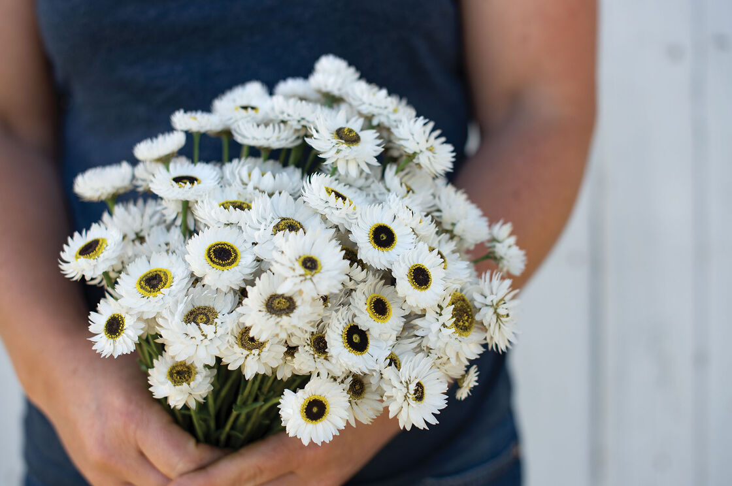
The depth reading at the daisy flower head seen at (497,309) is 39.2 centimetres.
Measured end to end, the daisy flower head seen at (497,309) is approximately 4.3 centimetres.
